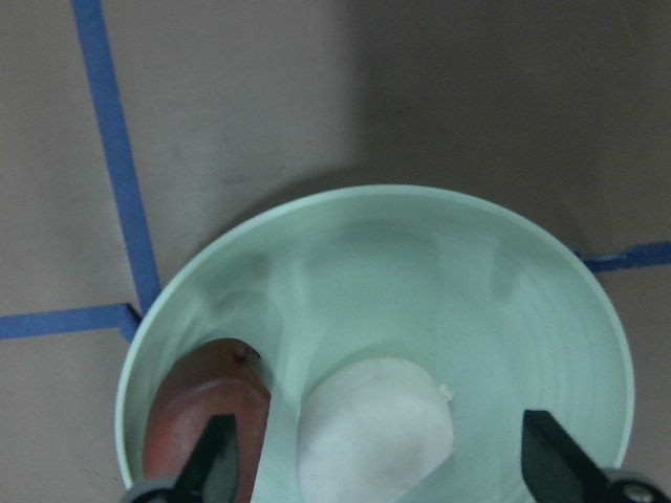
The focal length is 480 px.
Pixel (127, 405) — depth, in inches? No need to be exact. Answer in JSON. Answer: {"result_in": 7}
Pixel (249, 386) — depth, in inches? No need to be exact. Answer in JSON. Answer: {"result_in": 7}
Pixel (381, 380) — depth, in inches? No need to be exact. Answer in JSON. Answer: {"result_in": 8}
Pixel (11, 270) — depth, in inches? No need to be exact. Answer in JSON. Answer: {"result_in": 7}
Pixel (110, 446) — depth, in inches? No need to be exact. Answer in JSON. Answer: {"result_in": 8}
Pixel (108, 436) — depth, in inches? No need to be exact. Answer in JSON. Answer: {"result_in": 8}
